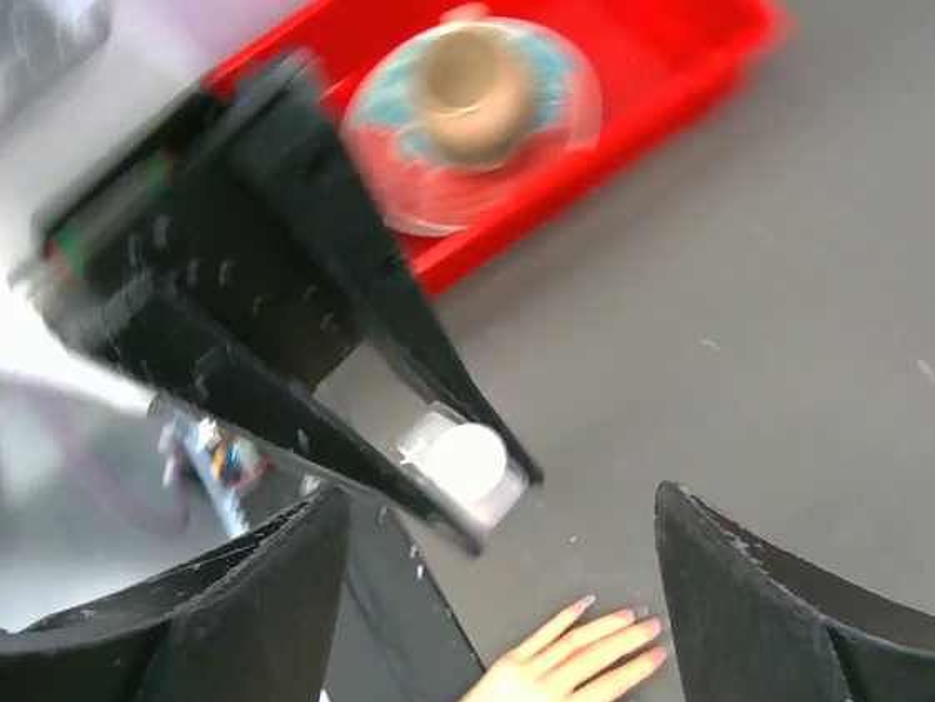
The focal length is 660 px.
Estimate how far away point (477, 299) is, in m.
0.564
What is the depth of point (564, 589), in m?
0.493
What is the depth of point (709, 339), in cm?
52.2
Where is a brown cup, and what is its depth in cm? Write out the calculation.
Pixel: (474, 87)
Endpoints: (427, 46), (522, 142)
Apparent span = √((522 - 427)² + (142 - 46)²) = 135 px
Physical span ≈ 10.6 cm
Distance from the camera = focal length × physical span / apparent span = 660 × 10.6 / 135 = 51.8 cm
